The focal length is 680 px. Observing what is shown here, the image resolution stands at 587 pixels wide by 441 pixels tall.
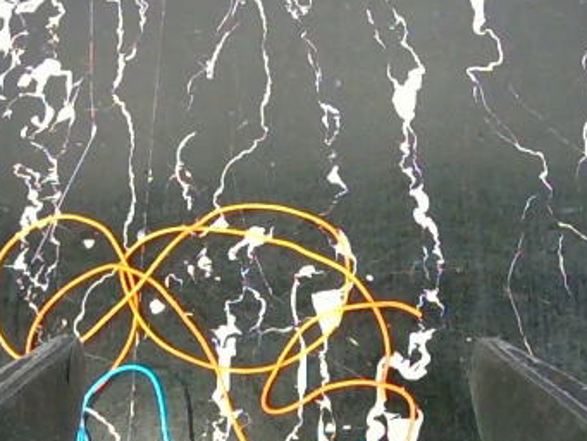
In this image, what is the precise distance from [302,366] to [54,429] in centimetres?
17.6

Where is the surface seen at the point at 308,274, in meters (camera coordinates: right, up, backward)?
(0.007, -0.025, -0.305)

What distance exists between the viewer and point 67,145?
34.7 centimetres

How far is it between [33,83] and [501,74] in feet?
0.787

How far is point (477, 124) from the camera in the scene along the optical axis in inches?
12.45

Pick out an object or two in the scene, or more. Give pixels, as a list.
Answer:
- orange cable [224,259]

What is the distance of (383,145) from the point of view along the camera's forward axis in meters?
0.320

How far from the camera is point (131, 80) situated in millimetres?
354

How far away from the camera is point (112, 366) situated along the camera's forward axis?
305 mm

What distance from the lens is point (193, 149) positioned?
1.099 feet

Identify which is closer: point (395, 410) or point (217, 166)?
point (395, 410)

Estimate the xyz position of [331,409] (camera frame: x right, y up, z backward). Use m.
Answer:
(0.016, -0.081, -0.285)

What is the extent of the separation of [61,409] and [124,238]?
0.201 m

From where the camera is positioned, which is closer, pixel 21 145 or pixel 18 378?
pixel 18 378

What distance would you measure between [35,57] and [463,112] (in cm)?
22.8

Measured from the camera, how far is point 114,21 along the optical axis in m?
0.367

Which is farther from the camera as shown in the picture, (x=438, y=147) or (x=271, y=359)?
(x=438, y=147)

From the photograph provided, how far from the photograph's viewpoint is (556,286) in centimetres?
28.7
